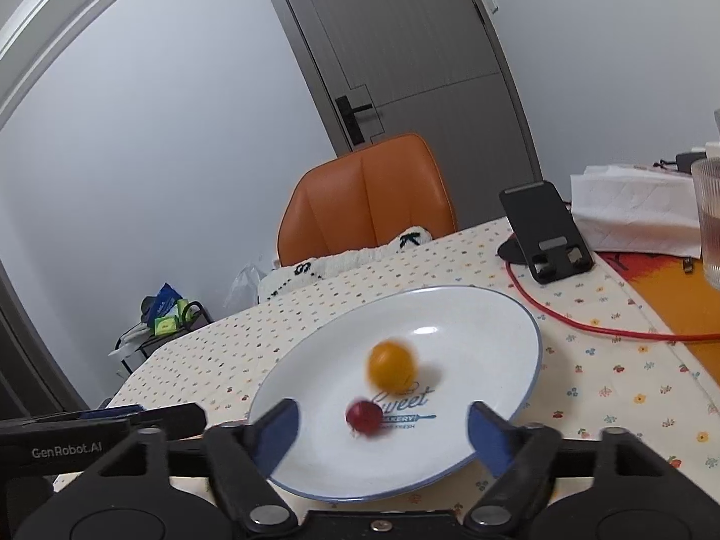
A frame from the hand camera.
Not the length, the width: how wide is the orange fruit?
0.035 metres.
